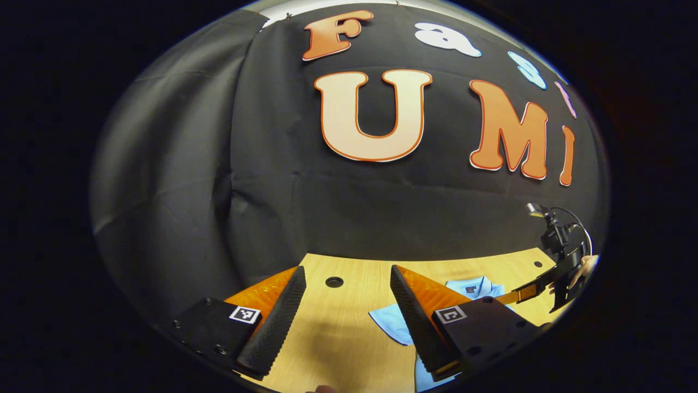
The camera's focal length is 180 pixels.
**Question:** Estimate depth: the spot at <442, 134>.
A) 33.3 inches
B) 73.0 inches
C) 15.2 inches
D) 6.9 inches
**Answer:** C

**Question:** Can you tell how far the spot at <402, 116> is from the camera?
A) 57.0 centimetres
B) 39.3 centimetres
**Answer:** B

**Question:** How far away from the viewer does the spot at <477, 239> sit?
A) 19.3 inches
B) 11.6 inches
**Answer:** A

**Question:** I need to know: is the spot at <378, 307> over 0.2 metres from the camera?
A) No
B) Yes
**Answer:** B

